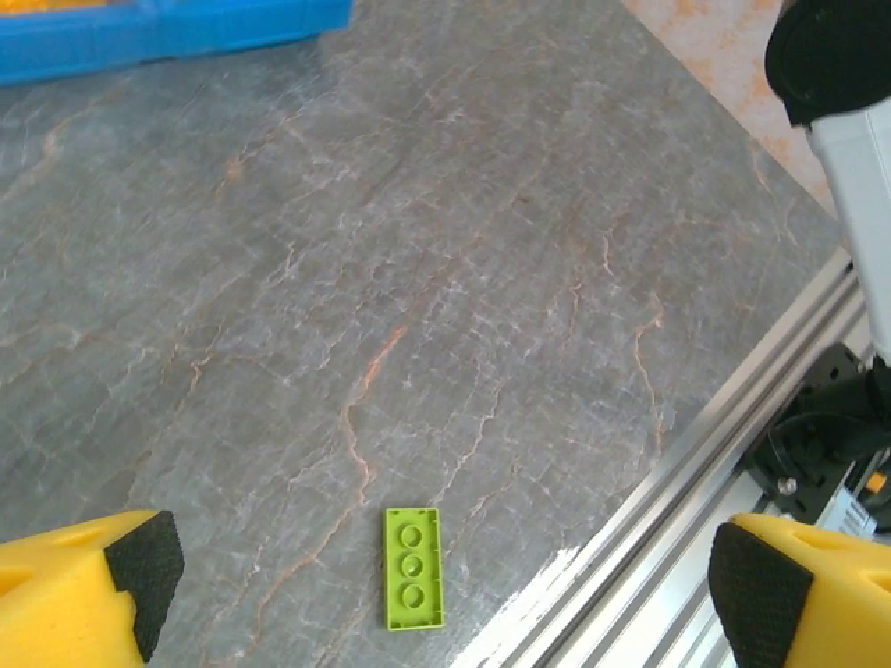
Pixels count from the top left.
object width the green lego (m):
0.03
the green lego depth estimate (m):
0.31
